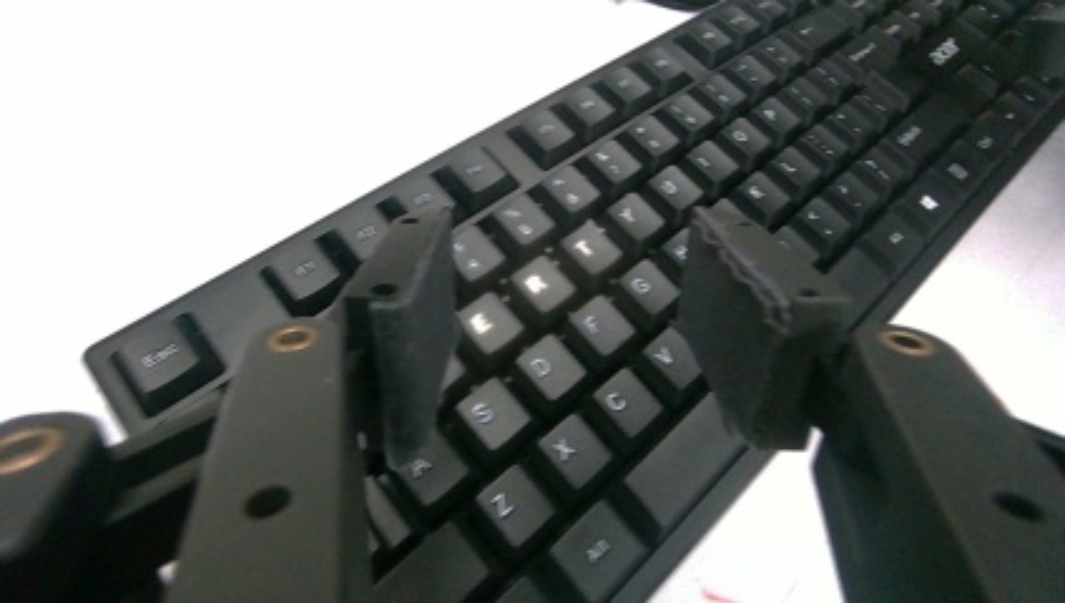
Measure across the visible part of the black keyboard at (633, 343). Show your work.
Real size: about 13.1 cm
Edge pixels: (510, 118), (724, 508)
Size in the image = sqrt((724 - 510)^2 + (508 - 118)^2) = 445 px
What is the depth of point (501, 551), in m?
0.120
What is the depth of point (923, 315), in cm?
18.7
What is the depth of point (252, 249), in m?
0.163
